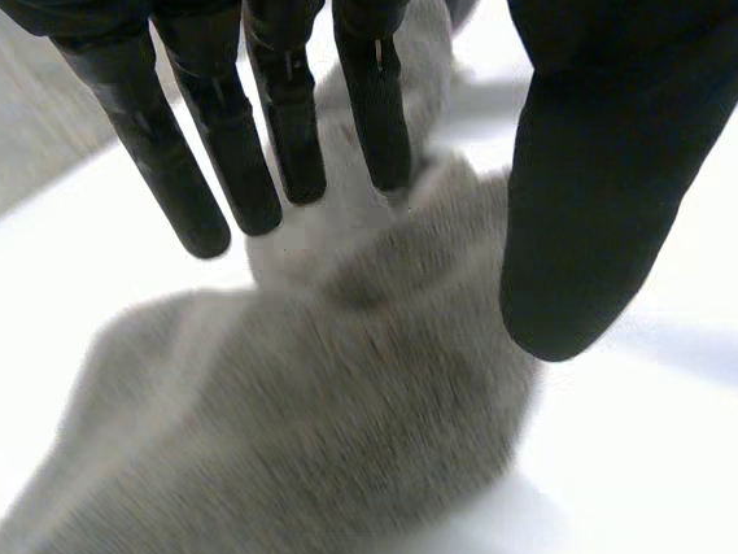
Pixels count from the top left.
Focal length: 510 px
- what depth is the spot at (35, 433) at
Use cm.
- Its depth is about 34.7 cm.
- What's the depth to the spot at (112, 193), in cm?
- It's about 58.9 cm away.
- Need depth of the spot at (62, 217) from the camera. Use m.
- Roughly 0.595 m from the viewpoint.
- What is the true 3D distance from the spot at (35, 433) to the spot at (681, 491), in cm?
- I'd say 39.9 cm.
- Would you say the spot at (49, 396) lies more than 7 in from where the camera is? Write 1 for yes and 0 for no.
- 1
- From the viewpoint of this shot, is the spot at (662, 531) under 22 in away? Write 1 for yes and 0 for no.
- 1
